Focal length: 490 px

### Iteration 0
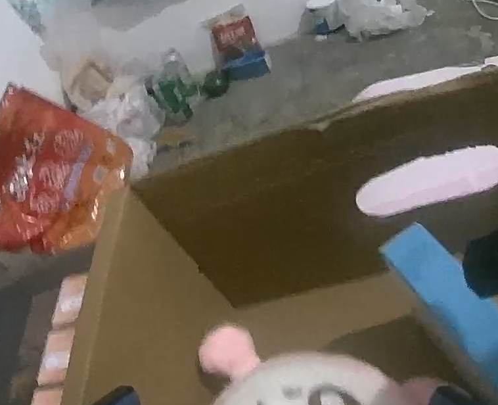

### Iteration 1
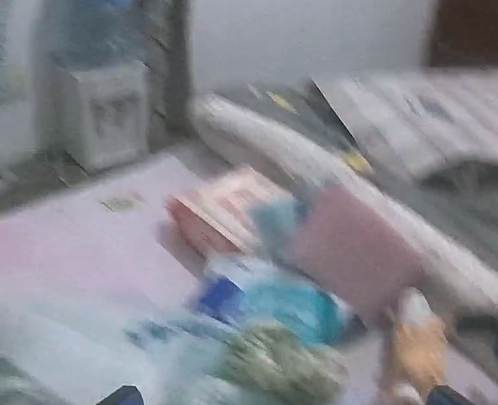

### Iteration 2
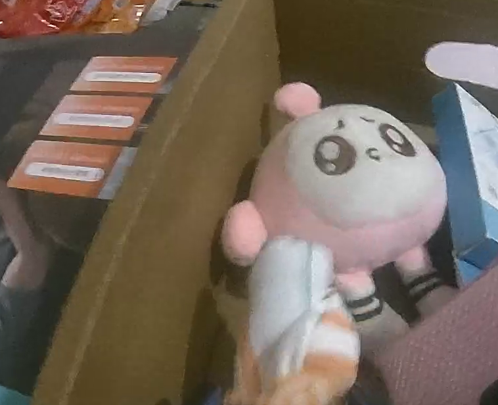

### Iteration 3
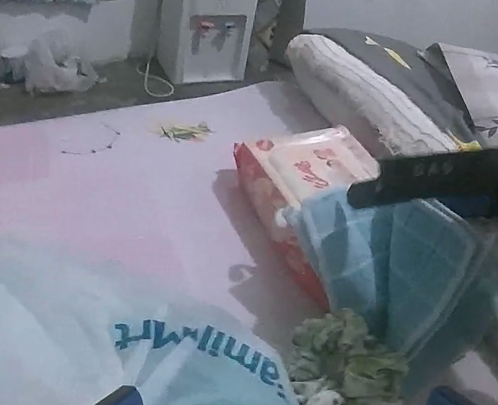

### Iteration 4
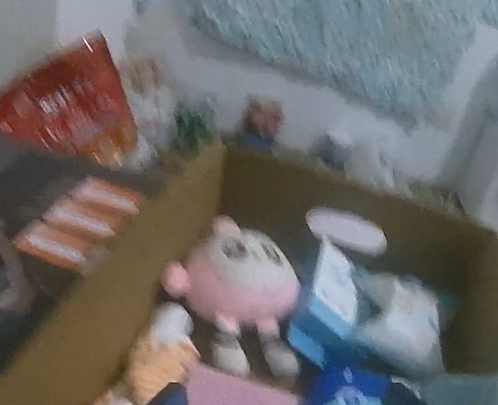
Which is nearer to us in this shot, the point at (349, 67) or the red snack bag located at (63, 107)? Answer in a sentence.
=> It looks like the red snack bag located at (63, 107) is nearer.
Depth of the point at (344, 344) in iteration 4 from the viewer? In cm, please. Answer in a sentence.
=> Its depth is about 36.9 centimeters.
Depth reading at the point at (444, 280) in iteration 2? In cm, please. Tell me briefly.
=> Close to 20.8 centimeters.
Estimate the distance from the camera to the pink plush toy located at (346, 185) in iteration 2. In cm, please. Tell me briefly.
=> 19.9 centimeters.
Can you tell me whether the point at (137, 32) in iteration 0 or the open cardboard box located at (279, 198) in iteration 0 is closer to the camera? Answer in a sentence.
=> The open cardboard box located at (279, 198) in iteration 0 is closer to the camera.
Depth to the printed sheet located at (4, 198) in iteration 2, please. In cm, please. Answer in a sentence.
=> The printed sheet located at (4, 198) in iteration 2 sits about 37.9 centimeters away.
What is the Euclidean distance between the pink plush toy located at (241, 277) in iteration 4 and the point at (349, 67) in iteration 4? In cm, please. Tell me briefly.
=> About 152.0 centimeters, straight-line.
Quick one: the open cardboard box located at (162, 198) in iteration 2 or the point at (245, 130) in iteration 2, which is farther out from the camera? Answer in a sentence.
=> The point at (245, 130) in iteration 2 is further.
